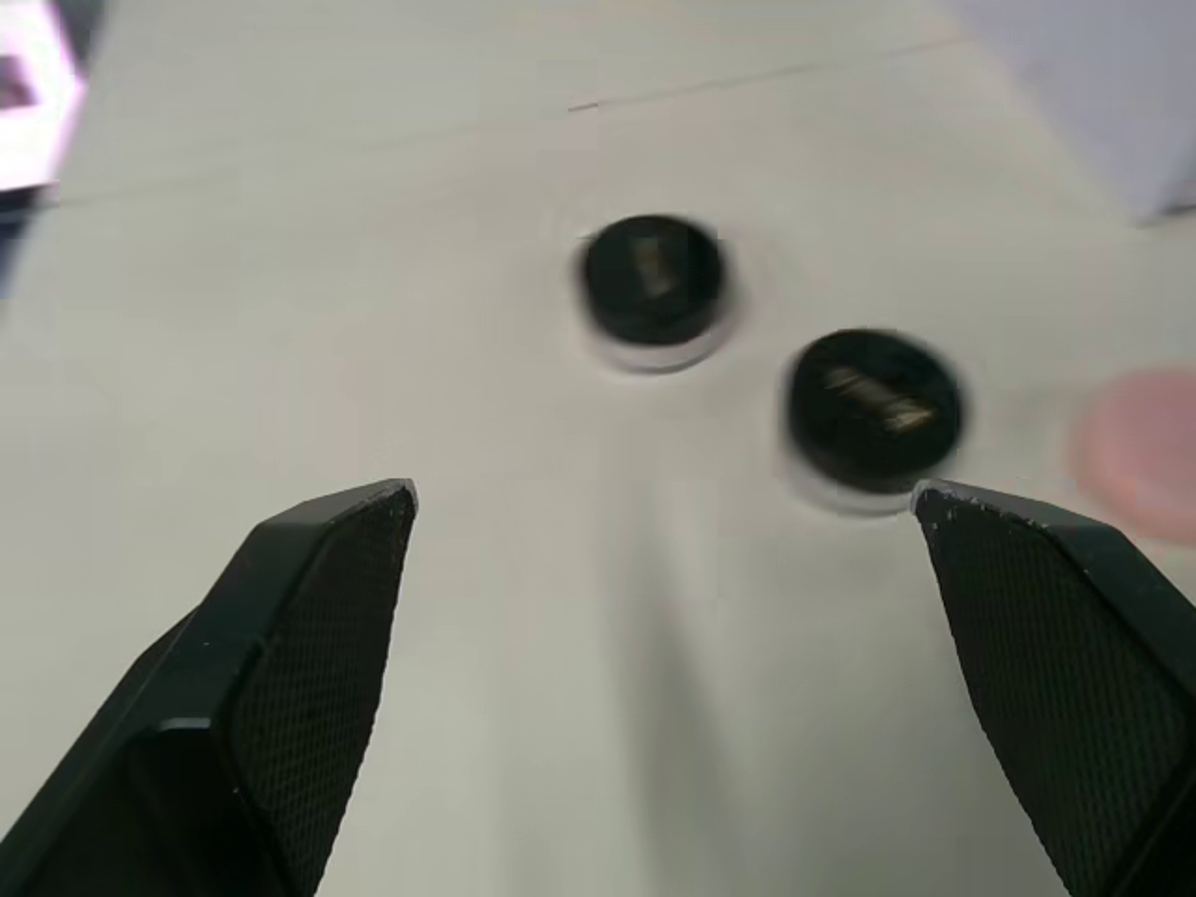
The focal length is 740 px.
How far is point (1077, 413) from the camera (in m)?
0.218
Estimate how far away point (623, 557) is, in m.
0.210
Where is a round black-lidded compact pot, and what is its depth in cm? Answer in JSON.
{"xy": [873, 402], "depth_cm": 20.1}
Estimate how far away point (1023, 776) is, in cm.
7.5
